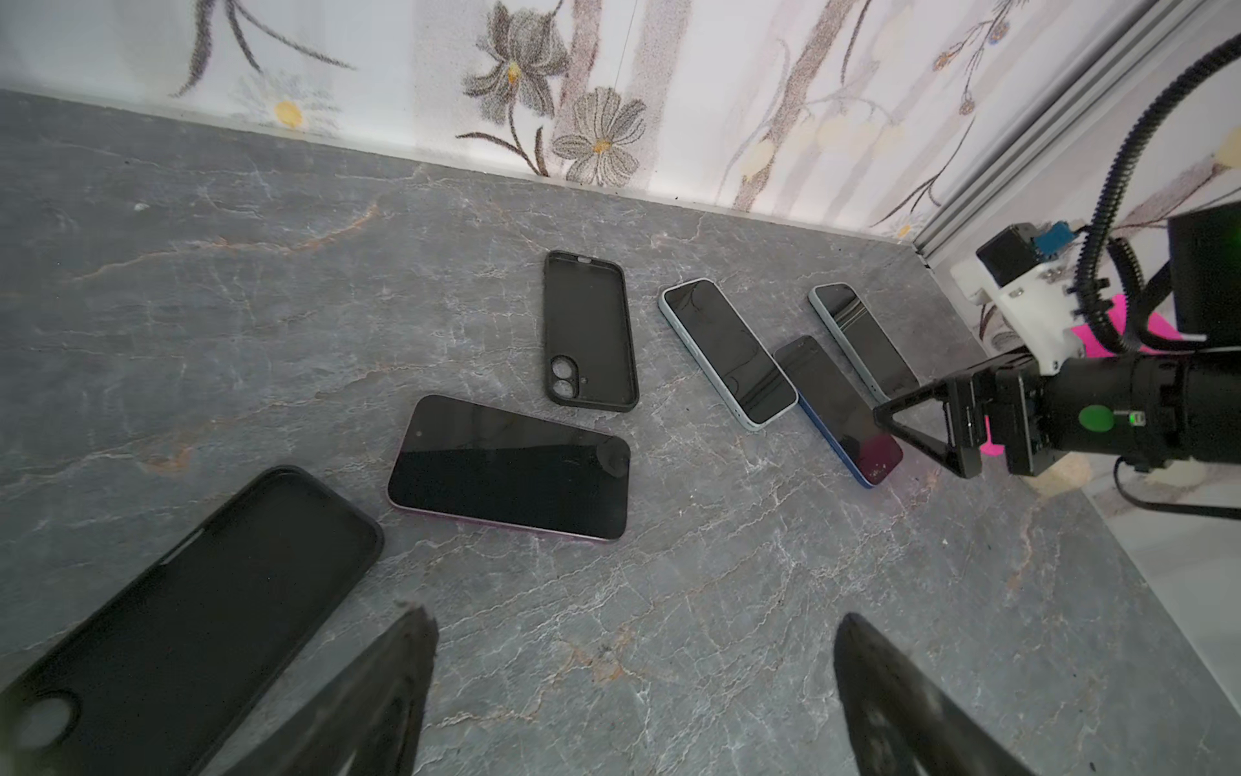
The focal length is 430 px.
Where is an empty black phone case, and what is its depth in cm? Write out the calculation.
Position in the image: (589, 328)
Endpoints: (540, 334), (631, 328)
Size in the image = √((631 − 540)² + (334 − 328)²) = 91 px
Physical size ≈ 8.0 cm
Distance from the camera = focal length × physical size / size in the image = 430 × 8.0 / 91 = 37.8 cm
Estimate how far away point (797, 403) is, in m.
0.416
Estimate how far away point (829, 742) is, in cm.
27.0
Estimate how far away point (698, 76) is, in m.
0.454
